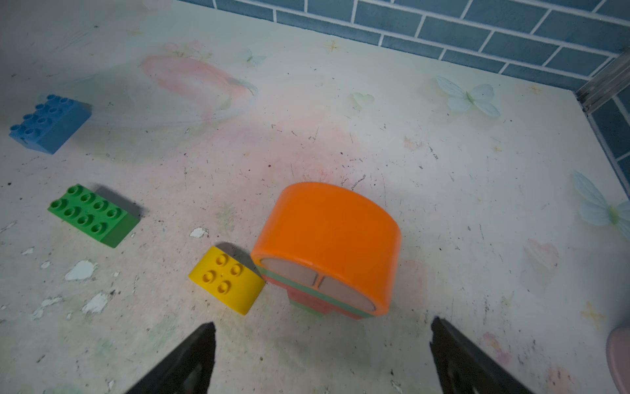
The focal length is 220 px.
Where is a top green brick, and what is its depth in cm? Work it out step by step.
Location: (82, 208)
Opposite edges: (62, 196), (126, 234)
Apparent size = √((126 − 62)² + (234 − 196)²) = 74 px
Real size ≈ 6.9 cm
Distance from the camera = focal length × real size ÷ apparent size = 220 × 6.9 ÷ 74 = 20.5 cm
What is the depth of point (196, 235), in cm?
23.1
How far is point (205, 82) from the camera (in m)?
0.339
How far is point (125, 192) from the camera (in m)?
0.245
